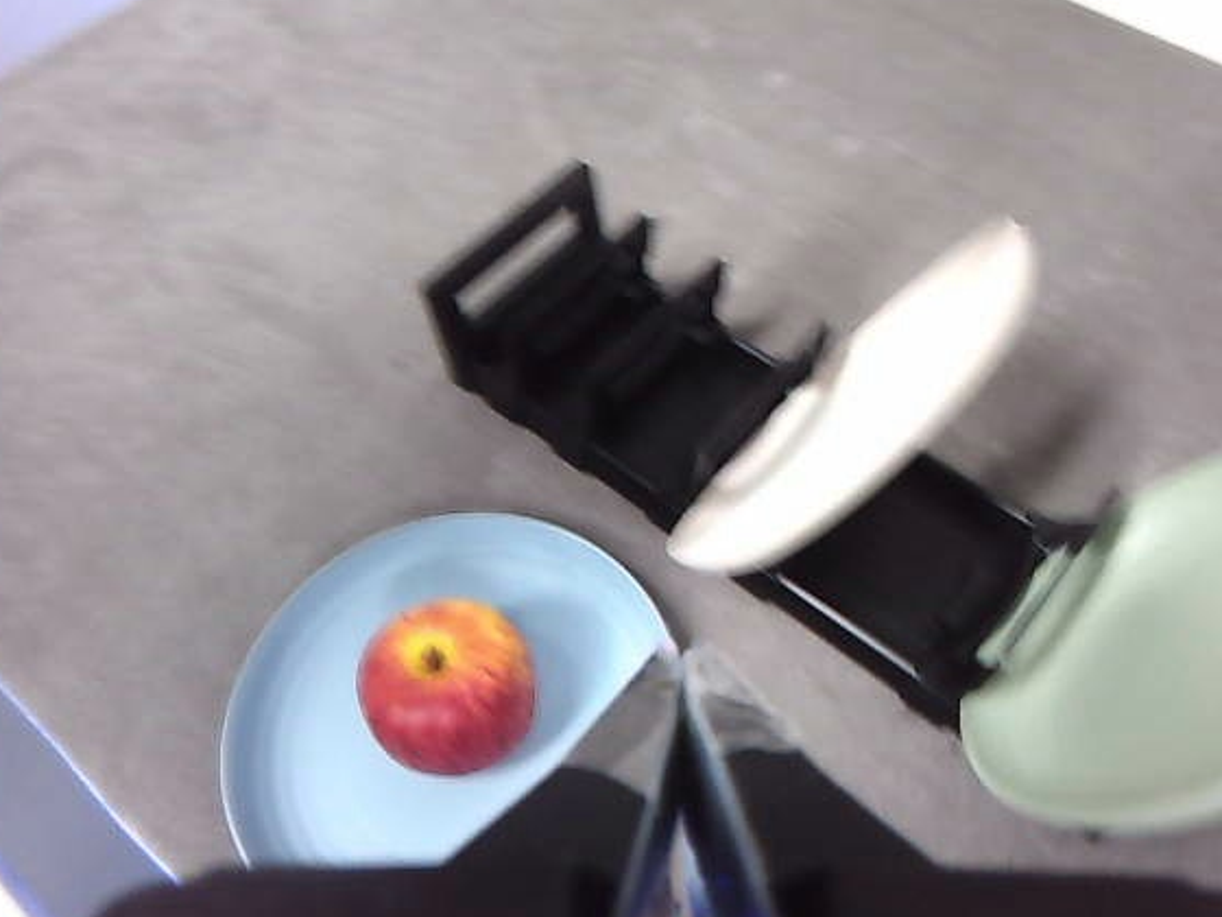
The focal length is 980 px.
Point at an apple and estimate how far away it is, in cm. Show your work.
Position in the image: (444, 684)
Edges: (365, 715), (531, 660)
Apparent size = √((531 − 365)² + (715 − 660)²) = 175 px
True size ≈ 6.8 cm
Distance = focal length × true size ÷ apparent size = 980 × 6.8 ÷ 175 = 38.1 cm
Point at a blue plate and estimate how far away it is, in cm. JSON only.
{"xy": [313, 793], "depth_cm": 43.1}
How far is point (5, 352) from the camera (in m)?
0.557
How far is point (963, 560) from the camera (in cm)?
48.8
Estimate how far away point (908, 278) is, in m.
0.586
